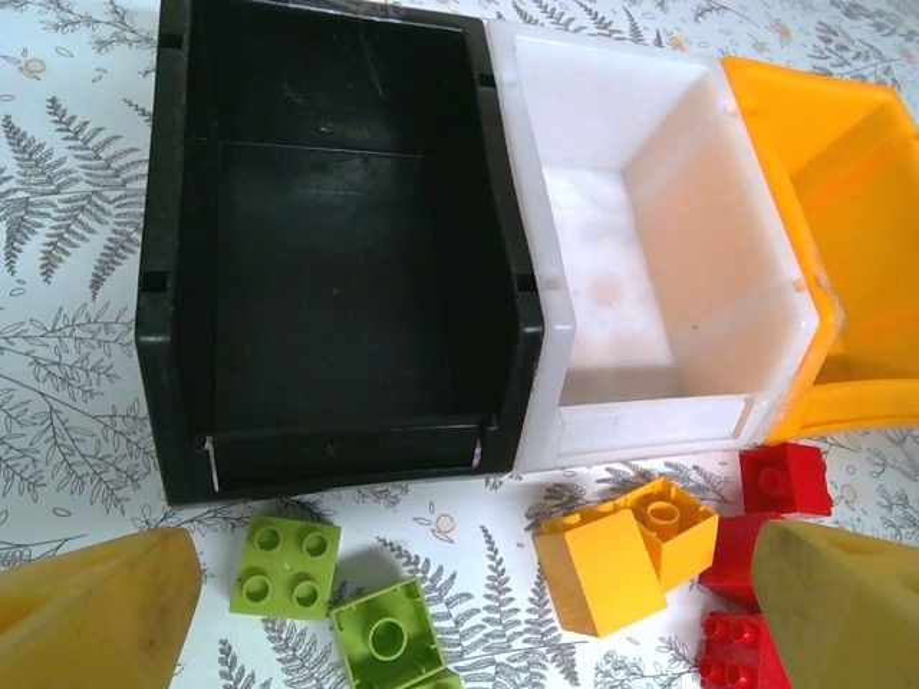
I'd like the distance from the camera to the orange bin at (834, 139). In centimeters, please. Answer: Roughly 32.3 centimeters.
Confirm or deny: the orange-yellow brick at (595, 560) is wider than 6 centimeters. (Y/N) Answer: N.
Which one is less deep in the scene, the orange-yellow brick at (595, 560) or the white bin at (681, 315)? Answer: The orange-yellow brick.
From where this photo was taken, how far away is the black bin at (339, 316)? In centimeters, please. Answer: Roughly 24.7 centimeters.
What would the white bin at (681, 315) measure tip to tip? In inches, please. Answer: Roughly 7.2 inches.
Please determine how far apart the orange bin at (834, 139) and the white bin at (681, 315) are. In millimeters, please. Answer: Roughly 148 millimeters.
